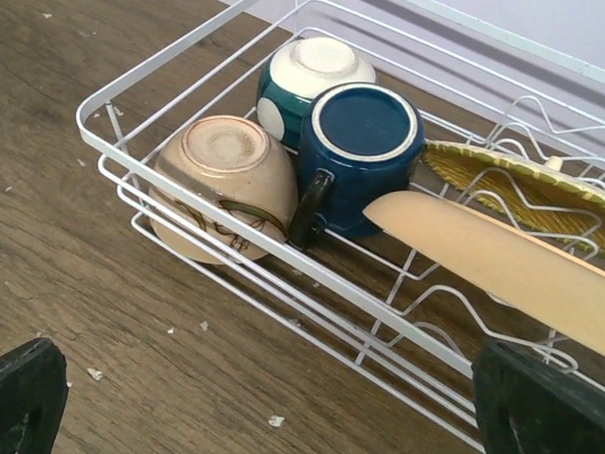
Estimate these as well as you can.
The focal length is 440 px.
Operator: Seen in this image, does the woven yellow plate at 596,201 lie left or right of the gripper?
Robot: right
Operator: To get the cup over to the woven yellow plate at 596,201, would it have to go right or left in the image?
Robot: right
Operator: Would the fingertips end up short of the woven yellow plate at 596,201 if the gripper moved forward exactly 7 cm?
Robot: yep
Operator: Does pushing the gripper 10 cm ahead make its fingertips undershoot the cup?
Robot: yep
